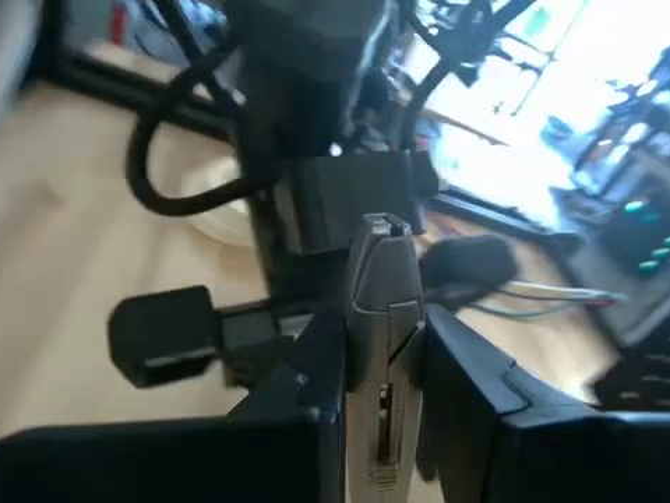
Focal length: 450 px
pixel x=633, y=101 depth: 3.4 meters
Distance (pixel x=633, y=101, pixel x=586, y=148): 0.5 meters
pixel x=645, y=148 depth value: 3.3 meters
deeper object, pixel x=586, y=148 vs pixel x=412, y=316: pixel x=586, y=148
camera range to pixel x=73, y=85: 0.5 meters
